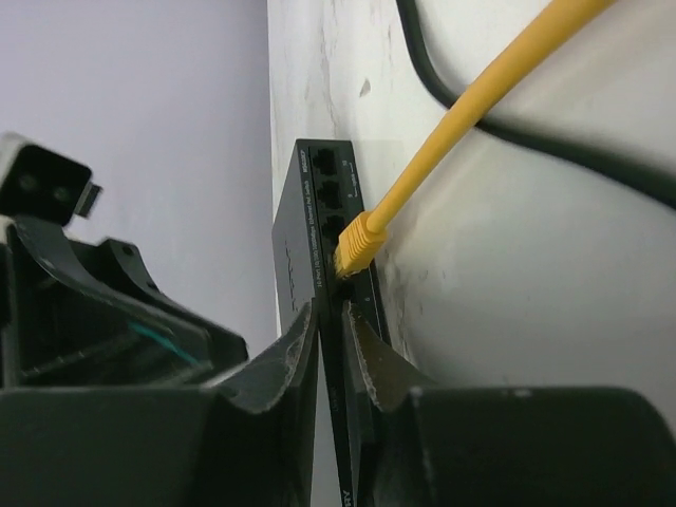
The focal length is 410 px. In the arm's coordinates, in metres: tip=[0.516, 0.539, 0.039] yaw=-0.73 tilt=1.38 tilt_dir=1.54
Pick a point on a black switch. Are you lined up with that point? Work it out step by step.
Black switch: pixel (293, 248)
Where the gripper would land, going straight down: (334, 311)
Error right in the image ≈ -0.047 m
Error up in the image ≈ 0.024 m
Image right, in the arm's axes = (cos(yaw), sin(yaw)) = (cos(-0.73), sin(-0.73)) = (0.745, -0.667)
Image up, in the arm's axes = (-sin(yaw), cos(yaw)) = (0.667, 0.745)
Move = error right · image right + error up · image up = -0.047 · (0.745, -0.667) + 0.024 · (0.667, 0.745) = (-0.019, 0.049) m
Target = tip + move = (0.516, 0.539) + (-0.019, 0.049) = (0.497, 0.588) m
Length of the move = √((-0.019)² + 0.049²) = 0.053 m
Lined up (within 0.02 m)? 0.053 ≥ 0.02, so no
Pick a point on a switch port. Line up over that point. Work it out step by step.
Switch port: pixel (348, 277)
Where the gripper would land, going straight down: (334, 311)
Error right in the image ≈ -0.004 m
Error up in the image ≈ 0.013 m
Image right, in the arm's axes = (cos(yaw), sin(yaw)) = (cos(-0.73), sin(-0.73)) = (0.745, -0.667)
Image up, in the arm's axes = (-sin(yaw), cos(yaw)) = (0.667, 0.745)
Move = error right · image right + error up · image up = -0.004 · (0.745, -0.667) + 0.013 · (0.667, 0.745) = (0.006, 0.012) m
Target = tip + move = (0.516, 0.539) + (0.006, 0.012) = (0.522, 0.551) m
Length of the move = √(0.006² + 0.012²) = 0.013 m
Already lined up (within 0.02 m)? 0.013 < 0.02, so yes
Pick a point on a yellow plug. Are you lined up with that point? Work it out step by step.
Yellow plug: pixel (358, 246)
Where the gripper would land, going straight down: (334, 311)
Error right in the image ≈ 0.015 m
Error up in the image ≈ 0.024 m
Image right, in the arm's axes = (cos(yaw), sin(yaw)) = (cos(-0.73), sin(-0.73)) = (0.745, -0.667)
Image up, in the arm's axes = (-sin(yaw), cos(yaw)) = (0.667, 0.745)
Move = error right · image right + error up · image up = 0.015 · (0.745, -0.667) + 0.024 · (0.667, 0.745) = (0.027, 0.008) m
Target = tip + move = (0.516, 0.539) + (0.027, 0.008) = (0.543, 0.547) m
Length of the move = √(0.027² + 0.008²) = 0.028 m
Lined up (within 0.02 m)? 0.028 ≥ 0.02, so no
